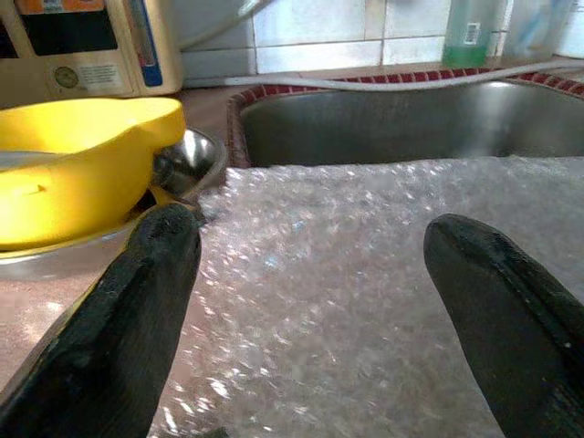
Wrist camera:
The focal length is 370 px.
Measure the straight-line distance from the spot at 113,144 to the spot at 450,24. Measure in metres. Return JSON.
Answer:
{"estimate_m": 0.512}
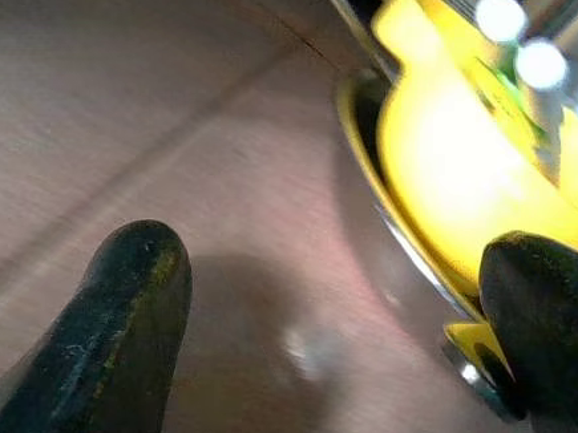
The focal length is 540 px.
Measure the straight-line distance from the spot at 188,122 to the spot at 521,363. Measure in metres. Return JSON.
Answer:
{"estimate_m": 0.118}
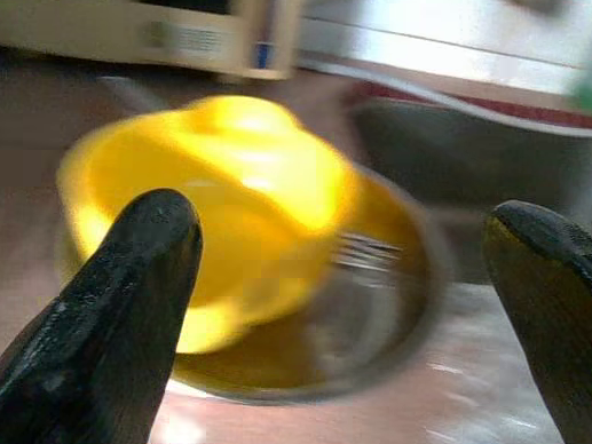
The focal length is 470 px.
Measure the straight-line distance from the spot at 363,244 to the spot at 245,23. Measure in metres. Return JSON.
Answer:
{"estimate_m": 0.195}
